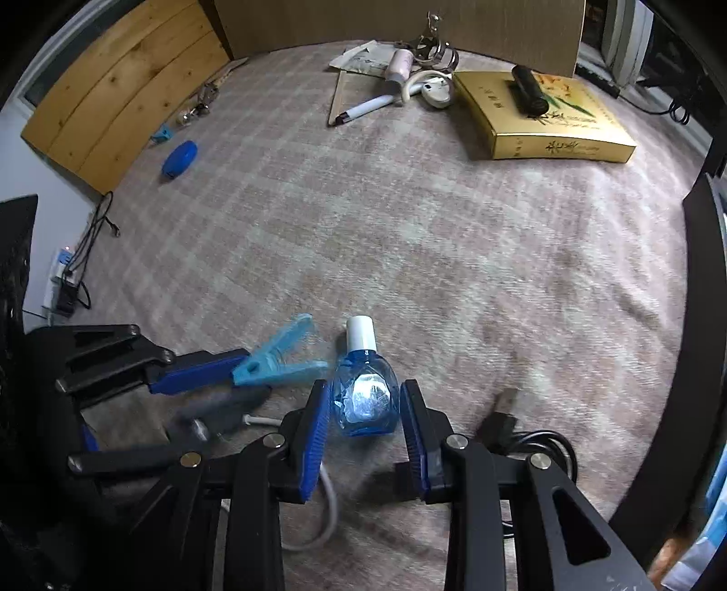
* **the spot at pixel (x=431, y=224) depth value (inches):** 5.7
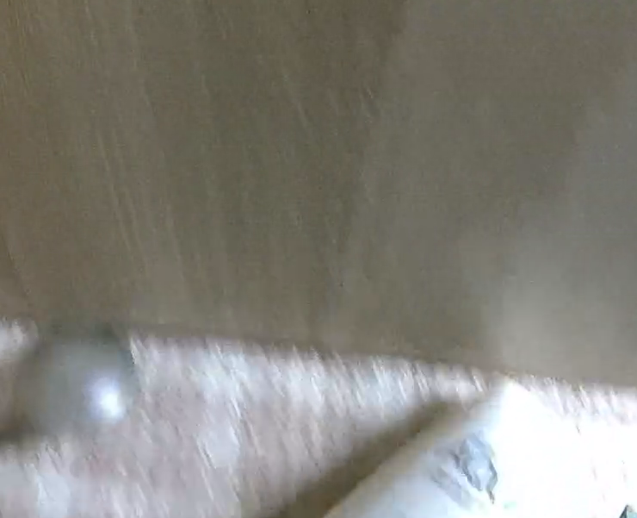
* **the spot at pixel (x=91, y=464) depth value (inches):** 4.7
